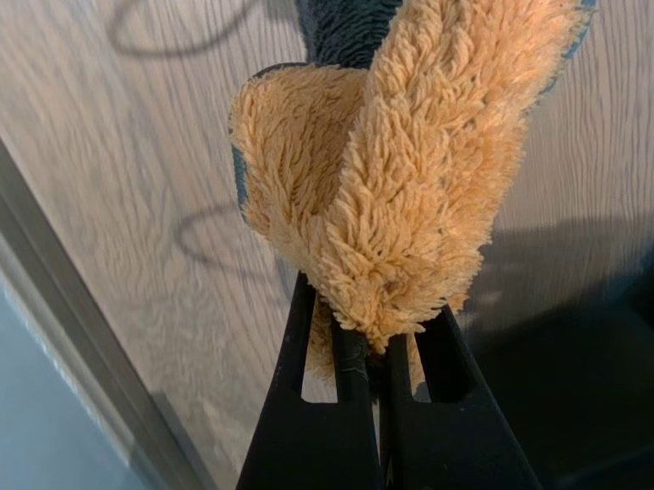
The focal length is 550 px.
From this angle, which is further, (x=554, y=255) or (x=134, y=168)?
(x=554, y=255)

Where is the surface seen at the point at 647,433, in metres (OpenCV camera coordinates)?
(0.209, 0.124, 0.360)

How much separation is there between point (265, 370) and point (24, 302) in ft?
0.854

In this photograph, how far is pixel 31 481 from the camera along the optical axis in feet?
1.422

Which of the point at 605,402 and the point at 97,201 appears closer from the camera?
the point at 605,402

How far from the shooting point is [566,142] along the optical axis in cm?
45.6

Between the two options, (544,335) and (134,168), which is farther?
(544,335)

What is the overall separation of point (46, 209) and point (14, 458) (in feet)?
0.672

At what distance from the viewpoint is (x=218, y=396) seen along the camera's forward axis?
63.3 cm

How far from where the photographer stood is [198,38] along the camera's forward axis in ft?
1.301

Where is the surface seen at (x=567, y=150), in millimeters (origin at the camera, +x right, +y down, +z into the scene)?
(197, -77, 460)

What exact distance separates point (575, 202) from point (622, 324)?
0.115 meters

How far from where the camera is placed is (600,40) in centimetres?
40.7

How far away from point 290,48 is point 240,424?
454 mm

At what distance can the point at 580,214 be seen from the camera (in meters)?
0.499

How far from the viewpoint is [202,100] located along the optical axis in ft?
1.389

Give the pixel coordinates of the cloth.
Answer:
(400, 170)

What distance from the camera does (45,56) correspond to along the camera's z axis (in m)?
0.396
